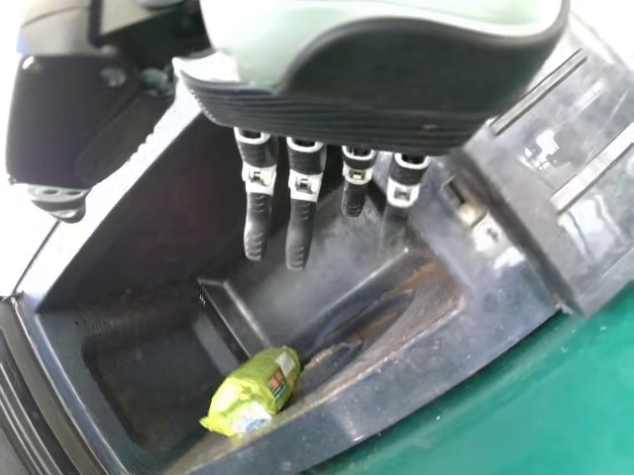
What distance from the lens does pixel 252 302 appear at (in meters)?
0.547

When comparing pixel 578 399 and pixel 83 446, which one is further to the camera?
pixel 83 446

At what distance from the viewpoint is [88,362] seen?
274 mm

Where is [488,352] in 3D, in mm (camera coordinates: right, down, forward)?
(83, 73, 170)

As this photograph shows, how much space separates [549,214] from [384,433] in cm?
15.0

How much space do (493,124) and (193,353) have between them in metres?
0.426

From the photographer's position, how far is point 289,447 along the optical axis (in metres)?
0.196

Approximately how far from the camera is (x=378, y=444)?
188mm

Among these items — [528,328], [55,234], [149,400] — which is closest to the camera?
[528,328]

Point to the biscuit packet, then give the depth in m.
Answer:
(255, 391), 0.263 m

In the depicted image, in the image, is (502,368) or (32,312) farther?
(32,312)

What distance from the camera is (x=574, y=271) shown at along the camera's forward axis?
0.483 ft

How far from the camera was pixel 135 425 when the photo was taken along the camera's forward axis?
0.905 feet

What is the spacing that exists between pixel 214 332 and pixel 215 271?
0.320 ft

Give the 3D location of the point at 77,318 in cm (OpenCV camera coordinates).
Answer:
(-24.6, 10.2, 29.1)

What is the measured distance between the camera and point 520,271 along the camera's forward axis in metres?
0.170

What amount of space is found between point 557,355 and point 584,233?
63 millimetres

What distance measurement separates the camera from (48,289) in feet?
0.773
